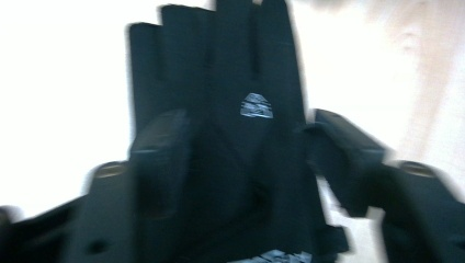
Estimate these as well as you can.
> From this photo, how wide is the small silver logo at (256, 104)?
approximately 18 mm
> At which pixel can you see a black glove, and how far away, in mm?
(230, 110), 140 mm
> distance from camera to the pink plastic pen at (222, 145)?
not visible
